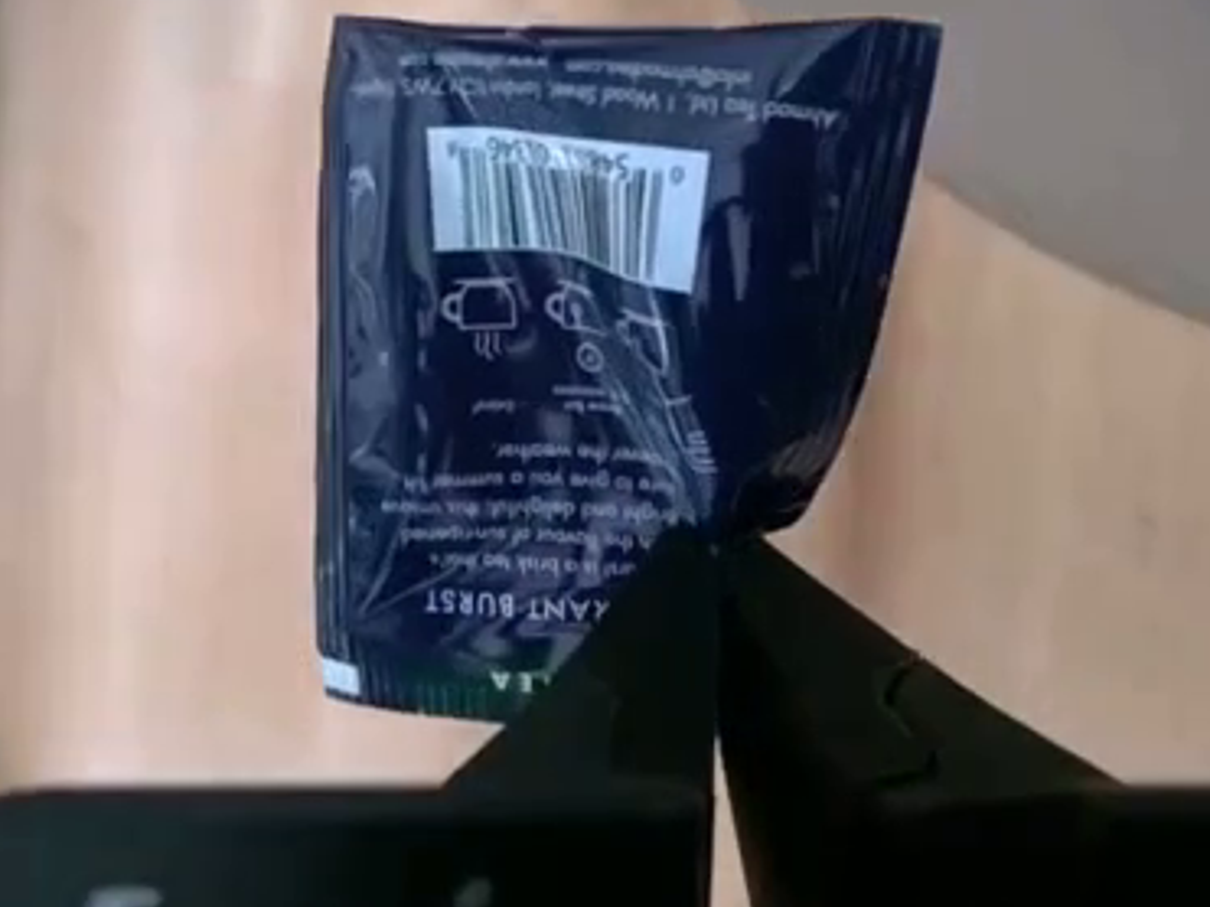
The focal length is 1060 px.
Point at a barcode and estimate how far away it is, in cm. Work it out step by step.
Location: (533, 194)
Edge pixels: (556, 253), (570, 139)
Apparent size = sqrt((570 - 556)^2 + (253 - 139)^2) = 115 px
True size ≈ 1.1 cm
Depth = focal length * true size / apparent size = 1060 * 1.1 / 115 = 10.1 cm
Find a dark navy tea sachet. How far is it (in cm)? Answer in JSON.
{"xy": [614, 194], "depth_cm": 9.9}
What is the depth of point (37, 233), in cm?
31.1
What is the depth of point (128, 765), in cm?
28.4
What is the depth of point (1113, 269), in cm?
16.7
